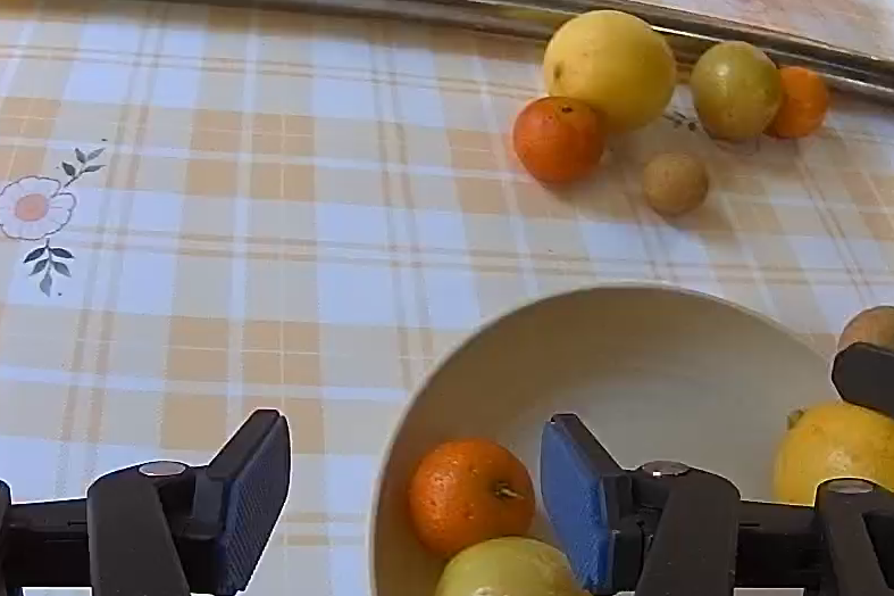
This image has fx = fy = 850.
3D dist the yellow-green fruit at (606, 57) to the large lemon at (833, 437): 0.19 meters
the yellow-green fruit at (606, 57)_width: 0.06 meters
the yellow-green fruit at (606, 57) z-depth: 0.35 meters
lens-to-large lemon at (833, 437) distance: 0.23 meters
